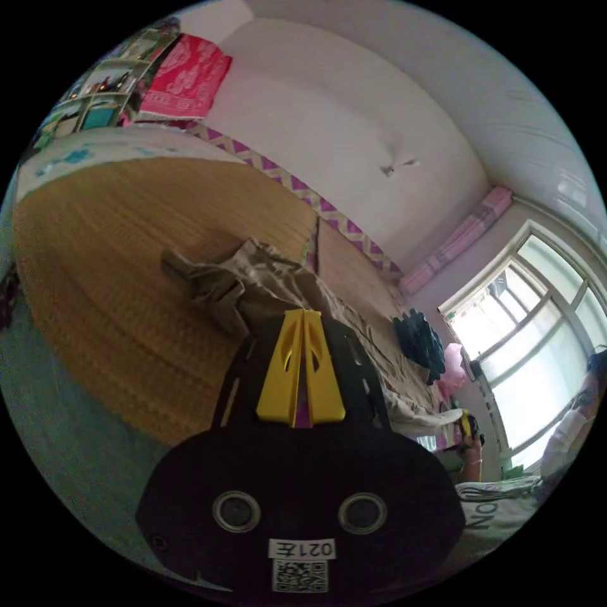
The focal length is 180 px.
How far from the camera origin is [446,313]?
1.78m

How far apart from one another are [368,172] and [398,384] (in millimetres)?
2203

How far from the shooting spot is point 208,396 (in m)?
0.25

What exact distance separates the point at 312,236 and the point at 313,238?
19 millimetres

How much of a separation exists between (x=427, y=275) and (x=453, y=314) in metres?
0.64

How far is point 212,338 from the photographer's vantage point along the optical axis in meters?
0.32

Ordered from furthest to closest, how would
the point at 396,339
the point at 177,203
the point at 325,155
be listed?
the point at 325,155
the point at 396,339
the point at 177,203

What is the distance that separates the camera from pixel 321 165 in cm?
166.2

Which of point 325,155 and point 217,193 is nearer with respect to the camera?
point 217,193

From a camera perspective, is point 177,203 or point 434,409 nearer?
point 177,203

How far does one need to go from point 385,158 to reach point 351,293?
189.5cm

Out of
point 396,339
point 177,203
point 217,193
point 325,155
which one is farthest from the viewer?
point 325,155

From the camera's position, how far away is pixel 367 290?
1.25 meters

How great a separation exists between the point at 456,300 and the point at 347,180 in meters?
1.95

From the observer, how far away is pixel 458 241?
1698mm

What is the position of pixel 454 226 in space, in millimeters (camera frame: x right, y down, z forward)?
(2168, -1206, 1908)

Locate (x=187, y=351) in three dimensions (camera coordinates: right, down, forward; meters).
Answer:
(-0.214, 0.075, 0.270)

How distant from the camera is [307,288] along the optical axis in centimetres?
58.3

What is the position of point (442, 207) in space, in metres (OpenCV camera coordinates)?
(1.858, -1.385, 1.778)

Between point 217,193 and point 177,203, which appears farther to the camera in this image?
point 217,193

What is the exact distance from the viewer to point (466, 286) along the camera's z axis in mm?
1605

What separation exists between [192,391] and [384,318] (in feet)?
3.65

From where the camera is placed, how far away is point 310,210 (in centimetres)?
179.6
